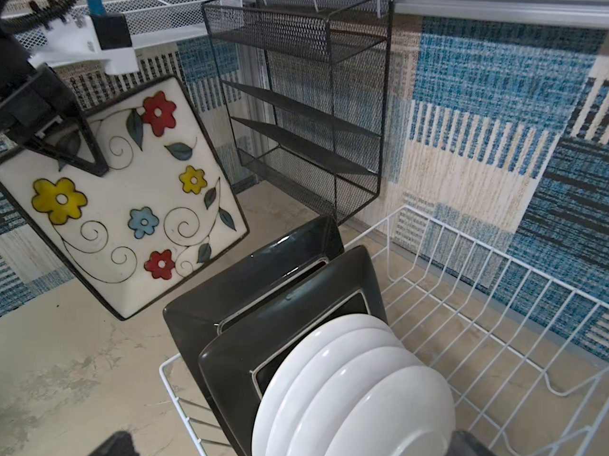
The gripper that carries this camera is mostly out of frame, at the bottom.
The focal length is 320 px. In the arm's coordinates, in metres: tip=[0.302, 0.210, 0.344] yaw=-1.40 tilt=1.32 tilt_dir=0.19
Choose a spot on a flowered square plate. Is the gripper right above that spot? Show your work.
Flowered square plate: pixel (135, 226)
Spot straight below the gripper: below the picture
Error right in the picture ≈ -0.197 m
Error up in the picture ≈ 0.300 m
Picture right, in the arm's axes = (cos(yaw), sin(yaw)) = (cos(-1.40), sin(-1.40)) = (0.170, -0.985)
Picture up, in the arm's axes = (-sin(yaw), cos(yaw)) = (0.985, 0.170)
Move = error right · picture right + error up · picture up = -0.197 · (0.170, -0.985) + 0.300 · (0.985, 0.170) = (0.262, 0.245) m
Goal = tip + move = (0.302, 0.210) + (0.262, 0.245) = (0.564, 0.455) m
Distance to move = √(0.262² + 0.245²) = 0.359 m
Lined up (within 0.02 m)? 0.359 ≥ 0.02, so no
